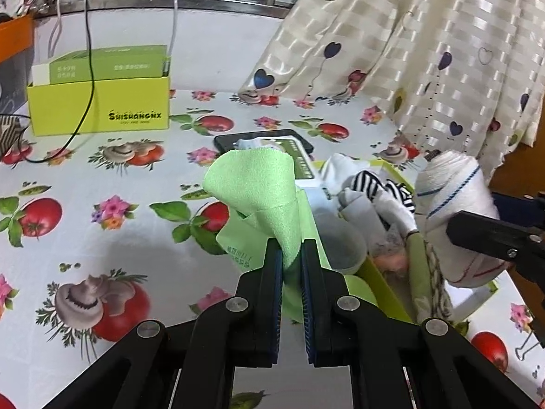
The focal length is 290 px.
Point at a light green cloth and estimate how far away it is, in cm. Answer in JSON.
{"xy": [255, 180], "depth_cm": 12.5}
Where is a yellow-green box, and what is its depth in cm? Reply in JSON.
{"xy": [125, 105], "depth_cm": 40.9}
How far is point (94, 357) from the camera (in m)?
0.16
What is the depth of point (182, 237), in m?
0.29
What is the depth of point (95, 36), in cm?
46.9
